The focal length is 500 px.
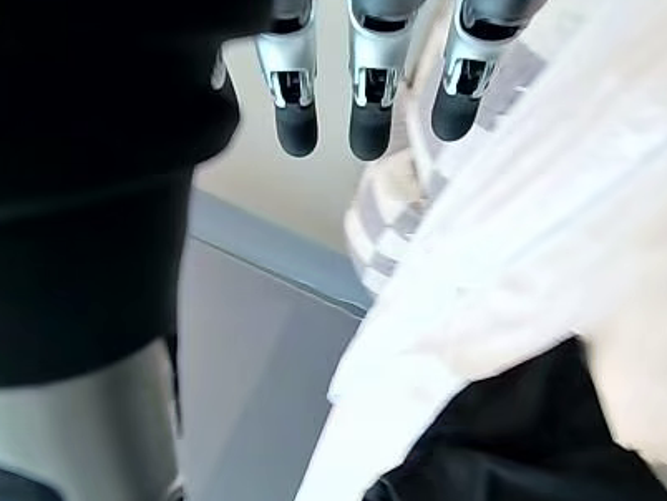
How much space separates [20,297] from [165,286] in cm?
1.5

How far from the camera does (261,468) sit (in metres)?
1.48

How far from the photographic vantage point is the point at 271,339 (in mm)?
1563

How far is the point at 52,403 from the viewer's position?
0.195 feet

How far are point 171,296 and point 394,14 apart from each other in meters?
0.10

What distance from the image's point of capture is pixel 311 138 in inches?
7.95

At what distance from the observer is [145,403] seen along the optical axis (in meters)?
0.07

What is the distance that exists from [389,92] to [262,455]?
149.2cm

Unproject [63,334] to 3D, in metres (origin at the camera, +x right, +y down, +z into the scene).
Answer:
(-0.031, 0.010, 0.057)

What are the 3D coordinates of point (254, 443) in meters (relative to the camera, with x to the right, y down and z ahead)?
(-0.238, 0.586, 1.493)

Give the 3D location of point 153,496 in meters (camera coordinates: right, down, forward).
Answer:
(-0.026, 0.036, 0.072)

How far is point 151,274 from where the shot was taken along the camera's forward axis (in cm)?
6.1

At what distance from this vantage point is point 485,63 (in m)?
0.15

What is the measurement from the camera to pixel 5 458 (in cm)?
6.1

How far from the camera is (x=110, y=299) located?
58 mm
